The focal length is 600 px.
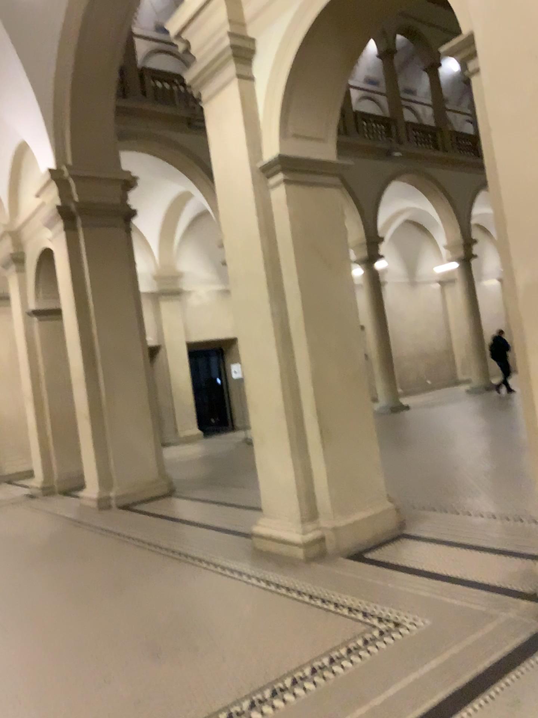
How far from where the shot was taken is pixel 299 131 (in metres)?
4.86

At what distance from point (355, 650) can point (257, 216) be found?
325 centimetres

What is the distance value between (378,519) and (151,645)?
83.9 inches

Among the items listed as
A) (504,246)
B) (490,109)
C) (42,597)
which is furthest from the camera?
(42,597)

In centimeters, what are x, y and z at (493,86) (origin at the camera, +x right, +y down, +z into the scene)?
(116, -136, 308)

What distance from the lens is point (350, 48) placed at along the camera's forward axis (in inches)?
186

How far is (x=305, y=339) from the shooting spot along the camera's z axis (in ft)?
15.8

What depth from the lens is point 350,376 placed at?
4.87 meters

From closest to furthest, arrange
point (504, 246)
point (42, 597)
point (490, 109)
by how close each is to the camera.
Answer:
point (490, 109), point (504, 246), point (42, 597)

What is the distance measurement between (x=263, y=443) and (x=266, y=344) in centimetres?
83

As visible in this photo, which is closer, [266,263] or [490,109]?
[490,109]

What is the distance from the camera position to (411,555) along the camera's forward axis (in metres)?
4.56

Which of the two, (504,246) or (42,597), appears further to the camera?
(42,597)

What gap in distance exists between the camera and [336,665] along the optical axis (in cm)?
307

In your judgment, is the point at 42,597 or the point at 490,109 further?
the point at 42,597

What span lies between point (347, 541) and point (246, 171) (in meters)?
3.11

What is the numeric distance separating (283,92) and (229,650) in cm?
396

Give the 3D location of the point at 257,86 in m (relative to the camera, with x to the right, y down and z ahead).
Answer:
(-0.08, -2.13, 4.84)

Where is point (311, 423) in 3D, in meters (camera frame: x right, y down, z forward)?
(0.34, 0.58, 4.77)

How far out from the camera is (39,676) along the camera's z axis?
3.41 meters

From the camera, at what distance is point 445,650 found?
3029 mm

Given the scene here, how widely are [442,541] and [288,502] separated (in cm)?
125

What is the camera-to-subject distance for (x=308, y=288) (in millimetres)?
4879
